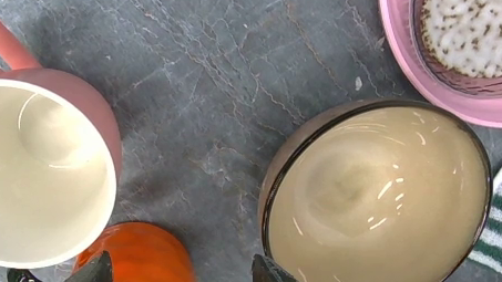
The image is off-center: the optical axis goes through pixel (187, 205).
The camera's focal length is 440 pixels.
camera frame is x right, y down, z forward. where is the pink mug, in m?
[-0.101, -0.025, 0.251]

